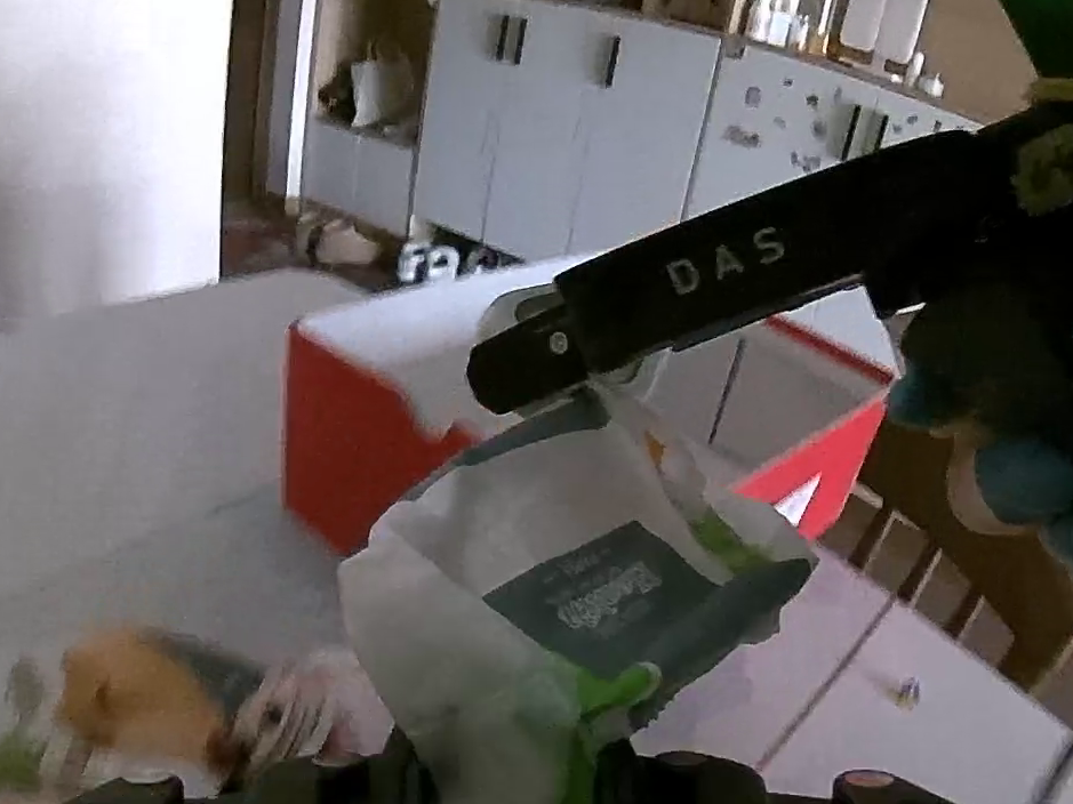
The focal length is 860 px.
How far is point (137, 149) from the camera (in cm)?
116.9
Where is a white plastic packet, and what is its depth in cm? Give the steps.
Position in the image: (537, 596)
Edges: (377, 523), (646, 721)
Size in pixels = sqrt((646 - 377)^2 + (721 - 523)^2) = 334 px
True size ≈ 5.0 cm
Distance from the camera = focal length * true size / size in pixels = 860 * 5.0 / 334 = 12.9 cm
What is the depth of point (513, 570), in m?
0.12
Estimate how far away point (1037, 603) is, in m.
0.51
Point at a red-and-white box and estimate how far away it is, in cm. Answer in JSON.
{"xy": [785, 400], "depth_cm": 51.7}
